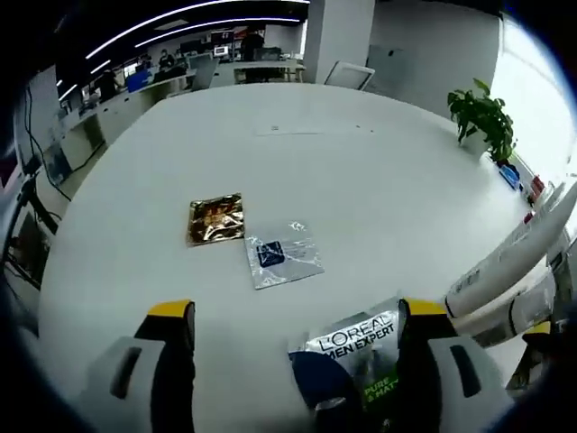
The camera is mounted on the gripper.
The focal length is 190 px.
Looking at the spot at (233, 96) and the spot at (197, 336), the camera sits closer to the spot at (197, 336).
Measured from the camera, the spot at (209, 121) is 15.0 inches away.
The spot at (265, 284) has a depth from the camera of 6.1 inches.
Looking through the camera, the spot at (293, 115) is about 16.2 inches away.
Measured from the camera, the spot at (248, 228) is 7.6 inches away.
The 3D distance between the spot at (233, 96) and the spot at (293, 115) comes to 11.8 inches.
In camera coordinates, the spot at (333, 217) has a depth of 8.3 inches.
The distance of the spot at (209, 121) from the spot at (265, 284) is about 15.8 inches.
